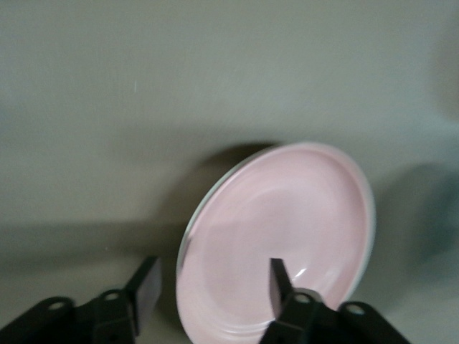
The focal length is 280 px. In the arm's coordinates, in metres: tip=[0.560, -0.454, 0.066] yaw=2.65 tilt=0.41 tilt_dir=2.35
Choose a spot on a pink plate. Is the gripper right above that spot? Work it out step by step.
Pink plate: pixel (295, 203)
Spot straight below the gripper: (195, 250)
Offset right in the image ≈ 0.091 m
Offset up in the image ≈ 0.021 m
Image right, in the arm's axes = (cos(yaw), sin(yaw)) = (cos(2.65), sin(2.65)) = (-0.882, 0.472)
Image up, in the arm's axes = (-sin(yaw), cos(yaw)) = (-0.472, -0.882)
Move = offset right · image right + offset up · image up = 0.091 · (-0.882, 0.472) + 0.021 · (-0.472, -0.882) = (-0.090, 0.024) m
Target = tip + move = (0.560, -0.454) + (-0.090, 0.024) = (0.470, -0.430) m
Distance to move = √((-0.090)² + 0.024²) = 0.093 m
Lined up (within 0.02 m)? 0.093 ≥ 0.02, so no
